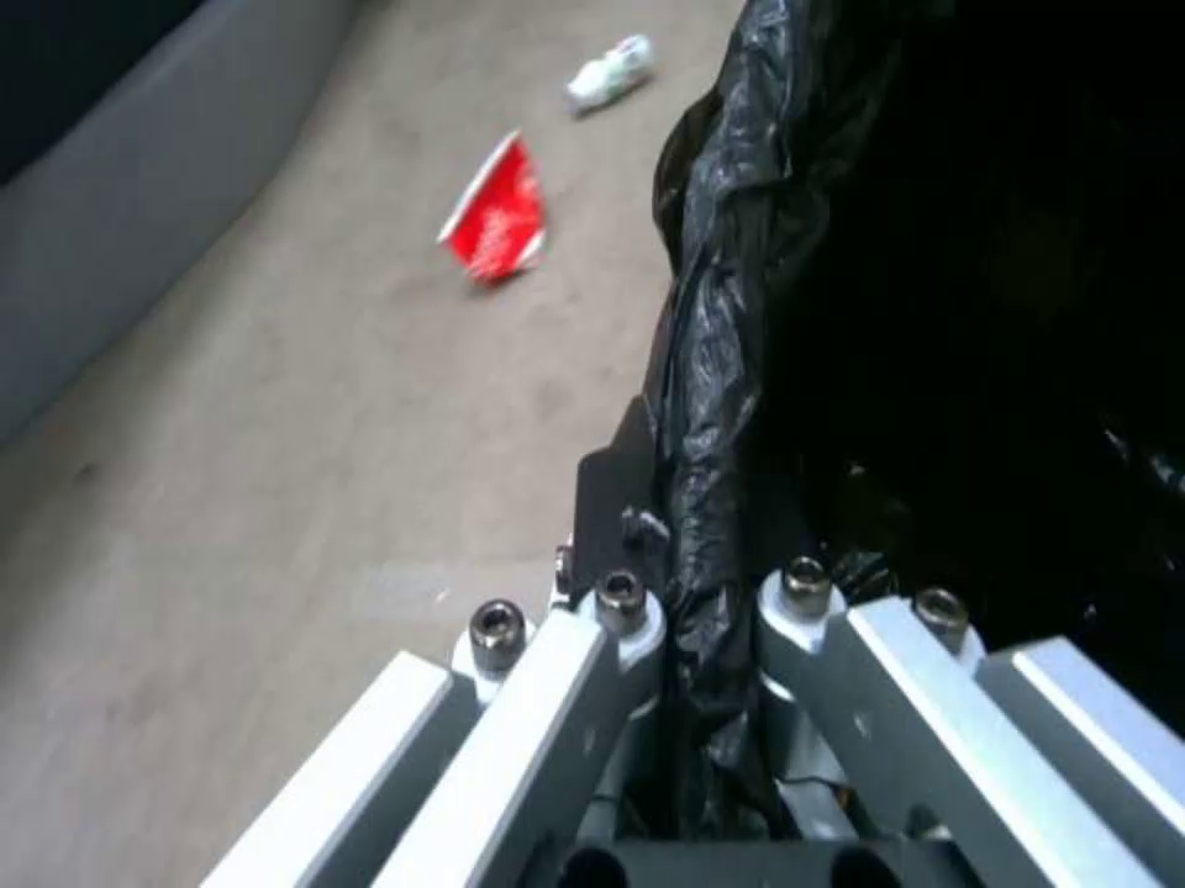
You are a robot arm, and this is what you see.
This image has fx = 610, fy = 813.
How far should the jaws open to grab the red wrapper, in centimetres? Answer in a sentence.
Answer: To grasp the red wrapper, the gripper must open about 10.0 cm.
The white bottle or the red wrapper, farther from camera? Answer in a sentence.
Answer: Ranking the white bottle and the red wrapper by depth, the farther comes out as the white bottle.
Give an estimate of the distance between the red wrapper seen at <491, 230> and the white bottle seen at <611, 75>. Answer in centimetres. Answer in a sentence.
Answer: distance from the red wrapper seen at <491, 230> to the white bottle seen at <611, 75> is roughly 32.5 cm
